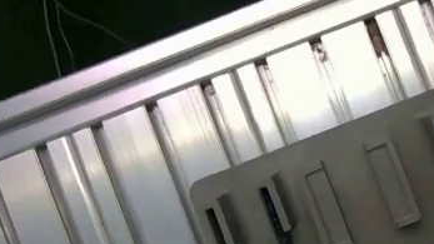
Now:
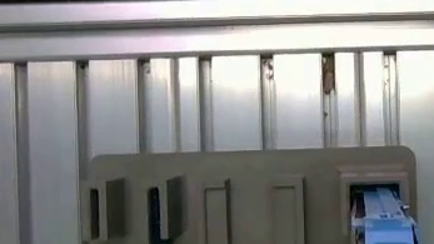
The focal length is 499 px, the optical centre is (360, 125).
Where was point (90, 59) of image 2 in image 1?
[157, 99]
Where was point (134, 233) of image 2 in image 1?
[254, 238]
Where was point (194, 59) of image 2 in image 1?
[251, 65]
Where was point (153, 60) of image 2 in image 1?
[214, 80]
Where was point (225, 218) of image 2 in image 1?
[333, 195]
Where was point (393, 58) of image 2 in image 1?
[427, 3]
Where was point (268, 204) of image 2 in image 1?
[365, 170]
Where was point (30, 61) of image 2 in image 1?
[104, 120]
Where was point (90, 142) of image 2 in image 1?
[183, 173]
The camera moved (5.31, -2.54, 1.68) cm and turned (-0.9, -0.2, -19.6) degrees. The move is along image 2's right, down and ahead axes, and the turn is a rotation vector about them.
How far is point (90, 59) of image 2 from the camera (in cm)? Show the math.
Same point in image 1: (157, 99)
Lens distortion: small
Corrected for the turn = (157, 99) rotated by (0.9, 0.2, 19.6) degrees = (180, 25)
Parallax in x = 180 - 90 = 90 px
Pixels from centre = 180 - 360 = -180 px
Depth = (focal length * move right - pixels from centre * move ahead) / parallax = (499 * 5.31 - (-180) * 1.68) / 90 = (2649.69 - (-302.4)) / 90 = 2952.09 / 90 = 32.8 cm
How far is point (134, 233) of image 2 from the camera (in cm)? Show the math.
Same point in image 1: (254, 238)
Lens distortion: small
Corrected for the turn = (254, 238) rotated by (0.9, 0.2, 19.6) degrees = (226, 188)
Parallax in x = 226 - 134 = 92 px
Pixels from centre = 226 - 360 = -134 px
Depth = (focal length * move right - pixels from centre * move ahead) / parallax = (499 * 5.31 - (-134) * 1.68) / 92 = (2649.69 - (-225.12)) / 92 = 2874.81 / 92 = 31.2 cm
